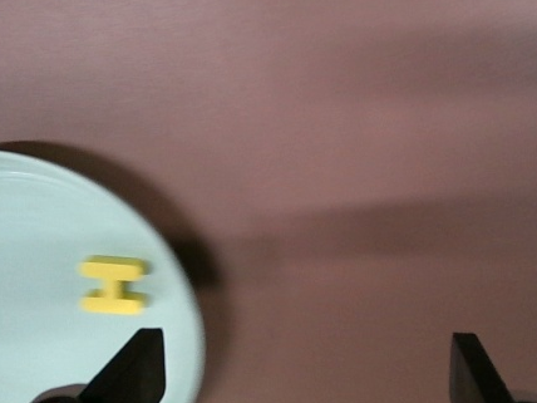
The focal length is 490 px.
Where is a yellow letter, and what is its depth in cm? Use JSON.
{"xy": [114, 284], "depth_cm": 25.7}
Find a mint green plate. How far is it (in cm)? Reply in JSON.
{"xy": [9, 231], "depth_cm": 25.7}
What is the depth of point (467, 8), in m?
0.23
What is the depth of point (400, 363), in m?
0.28
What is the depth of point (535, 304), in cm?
27.5
